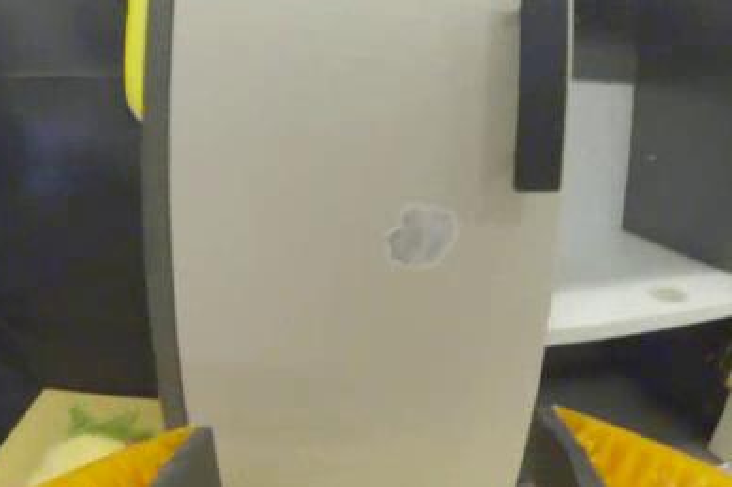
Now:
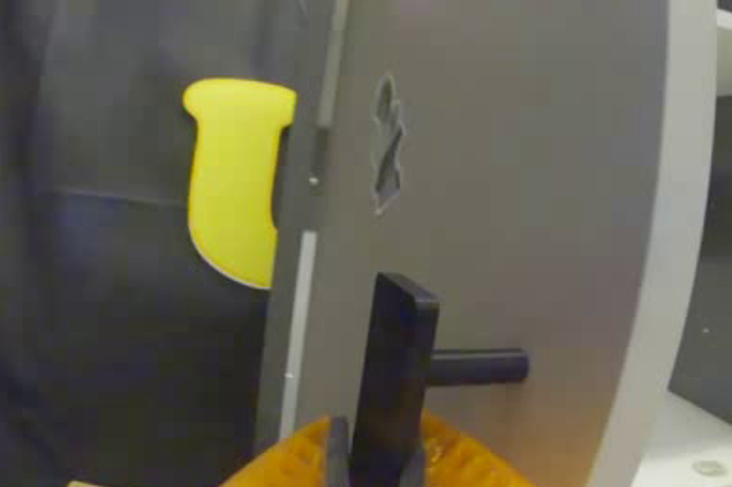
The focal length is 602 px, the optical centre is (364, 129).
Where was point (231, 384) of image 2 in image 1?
hidden
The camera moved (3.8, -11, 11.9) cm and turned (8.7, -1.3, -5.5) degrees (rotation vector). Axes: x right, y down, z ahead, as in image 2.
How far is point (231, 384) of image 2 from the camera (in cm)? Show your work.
Same point in image 1: hidden, so can't triangulate
Estimated depth ≈ 71.5 cm
